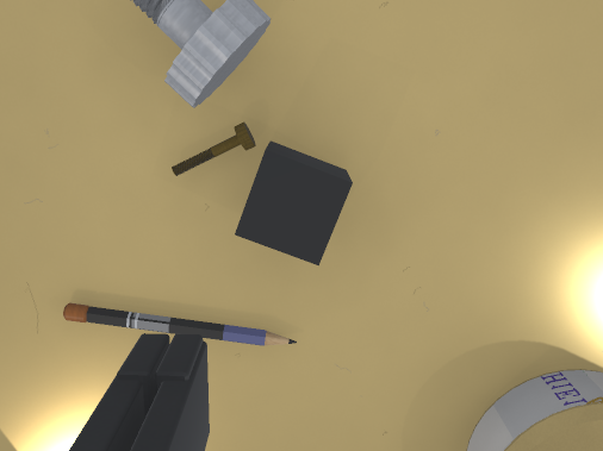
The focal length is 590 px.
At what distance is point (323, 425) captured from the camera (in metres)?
0.249

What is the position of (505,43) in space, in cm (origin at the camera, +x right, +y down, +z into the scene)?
(7.2, -6.4, 21.3)

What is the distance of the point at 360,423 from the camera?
0.248 m

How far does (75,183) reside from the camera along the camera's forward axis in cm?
22.5

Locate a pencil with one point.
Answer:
(172, 325)

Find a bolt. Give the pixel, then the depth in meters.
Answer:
(218,149), 0.215 meters

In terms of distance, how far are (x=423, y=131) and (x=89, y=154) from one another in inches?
4.93

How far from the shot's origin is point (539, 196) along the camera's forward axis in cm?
22.6

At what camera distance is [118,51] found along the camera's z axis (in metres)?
0.214

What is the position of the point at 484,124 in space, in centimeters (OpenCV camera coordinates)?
(6.7, -3.7, 21.9)

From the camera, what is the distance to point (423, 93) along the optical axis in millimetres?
217

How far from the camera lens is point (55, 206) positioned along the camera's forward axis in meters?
0.227

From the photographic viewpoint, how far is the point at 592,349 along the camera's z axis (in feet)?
0.788

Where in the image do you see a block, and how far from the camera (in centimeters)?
[293,202], 19.5 centimeters
